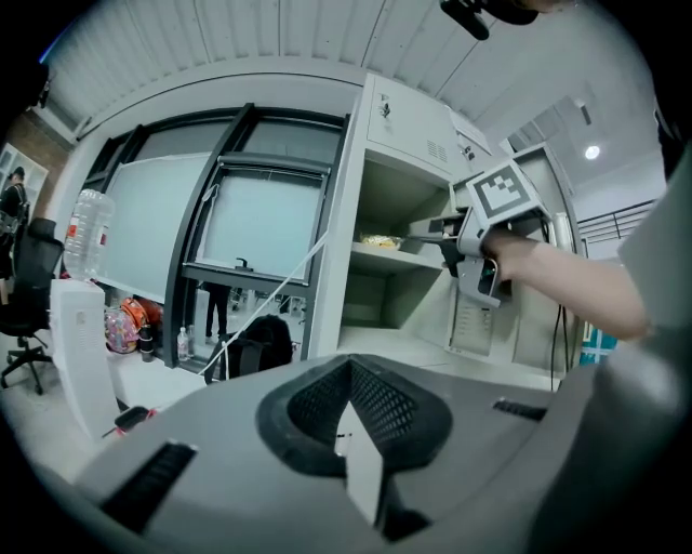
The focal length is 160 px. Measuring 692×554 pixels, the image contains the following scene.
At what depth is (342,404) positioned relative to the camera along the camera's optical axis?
0.094 meters

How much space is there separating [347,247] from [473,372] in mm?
437

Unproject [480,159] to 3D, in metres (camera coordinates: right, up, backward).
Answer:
(0.484, 0.422, -0.413)

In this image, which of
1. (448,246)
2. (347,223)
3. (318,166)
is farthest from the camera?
(318,166)

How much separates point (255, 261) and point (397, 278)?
2.742 feet

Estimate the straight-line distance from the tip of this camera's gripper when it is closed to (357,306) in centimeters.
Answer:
58.6

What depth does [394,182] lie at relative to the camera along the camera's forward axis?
1.318 feet

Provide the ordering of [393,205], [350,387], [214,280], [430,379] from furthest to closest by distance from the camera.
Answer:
[214,280], [393,205], [350,387], [430,379]

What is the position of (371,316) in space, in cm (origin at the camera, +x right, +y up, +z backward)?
(10.9, -17.8, -69.9)

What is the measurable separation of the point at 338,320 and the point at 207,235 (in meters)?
1.152

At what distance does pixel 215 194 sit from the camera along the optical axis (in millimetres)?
873

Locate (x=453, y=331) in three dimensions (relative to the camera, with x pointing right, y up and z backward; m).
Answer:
(0.231, -0.120, -0.305)

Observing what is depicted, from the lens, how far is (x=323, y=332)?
0.252m

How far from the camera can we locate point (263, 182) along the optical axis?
980mm

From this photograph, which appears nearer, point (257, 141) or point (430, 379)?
point (430, 379)

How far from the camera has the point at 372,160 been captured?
33.2 centimetres

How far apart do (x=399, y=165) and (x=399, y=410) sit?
1.441ft

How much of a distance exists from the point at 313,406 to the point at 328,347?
0.620 feet

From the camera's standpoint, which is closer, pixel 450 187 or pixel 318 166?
pixel 450 187

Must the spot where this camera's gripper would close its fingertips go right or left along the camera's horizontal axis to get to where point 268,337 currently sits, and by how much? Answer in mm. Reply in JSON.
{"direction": "left", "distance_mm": 423}

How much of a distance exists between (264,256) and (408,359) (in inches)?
37.91

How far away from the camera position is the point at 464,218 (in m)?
0.177

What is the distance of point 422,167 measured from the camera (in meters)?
0.335

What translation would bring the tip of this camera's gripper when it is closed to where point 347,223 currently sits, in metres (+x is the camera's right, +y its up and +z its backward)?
(-0.006, 0.146, -0.169)

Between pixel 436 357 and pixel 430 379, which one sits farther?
pixel 436 357

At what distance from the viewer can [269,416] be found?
0.045 m

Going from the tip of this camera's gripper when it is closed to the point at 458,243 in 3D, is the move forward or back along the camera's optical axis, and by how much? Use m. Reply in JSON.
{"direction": "forward", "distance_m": 0.064}
